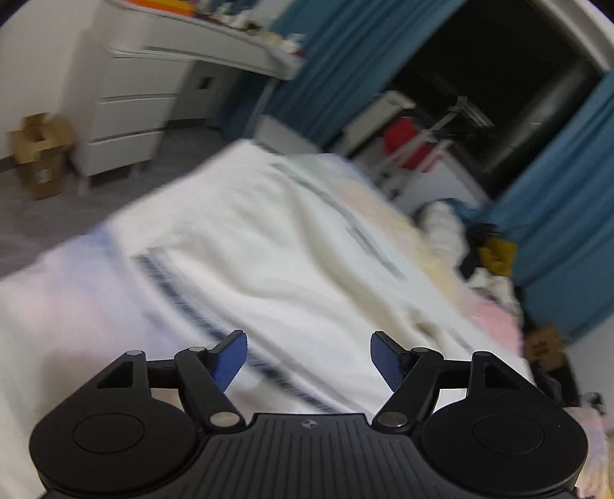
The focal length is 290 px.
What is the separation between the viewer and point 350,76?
150.1 centimetres

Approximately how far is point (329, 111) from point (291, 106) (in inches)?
10.89

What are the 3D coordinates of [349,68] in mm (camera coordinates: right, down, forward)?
(244, -1211, 1474)

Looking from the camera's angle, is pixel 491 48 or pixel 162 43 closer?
pixel 162 43

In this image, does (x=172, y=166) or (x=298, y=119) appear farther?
(x=298, y=119)

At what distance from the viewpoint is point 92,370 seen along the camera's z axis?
0.503 ft

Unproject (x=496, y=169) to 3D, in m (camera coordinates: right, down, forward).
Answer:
(1.243, -0.631, 1.549)

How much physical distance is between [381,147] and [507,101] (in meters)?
0.968

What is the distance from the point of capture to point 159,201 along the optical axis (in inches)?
8.83

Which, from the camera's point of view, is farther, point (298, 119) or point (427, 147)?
point (298, 119)

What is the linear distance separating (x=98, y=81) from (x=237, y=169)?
2.932 feet

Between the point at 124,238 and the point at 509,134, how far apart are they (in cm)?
206.5

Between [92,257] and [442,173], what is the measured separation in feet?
5.980

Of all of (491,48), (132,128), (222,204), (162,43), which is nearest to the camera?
(222,204)

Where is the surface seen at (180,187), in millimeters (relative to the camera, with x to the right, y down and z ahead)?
(-116, -69, 233)

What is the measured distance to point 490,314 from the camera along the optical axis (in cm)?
74.0

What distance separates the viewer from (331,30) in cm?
138.6

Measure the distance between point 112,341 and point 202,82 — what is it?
188.1cm

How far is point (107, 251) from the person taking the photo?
0.213 metres

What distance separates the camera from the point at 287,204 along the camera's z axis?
298 millimetres

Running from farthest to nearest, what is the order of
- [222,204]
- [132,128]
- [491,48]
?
[491,48] > [132,128] > [222,204]

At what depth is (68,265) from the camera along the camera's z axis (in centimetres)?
18.4

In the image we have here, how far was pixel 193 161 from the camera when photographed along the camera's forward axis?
5.007 feet
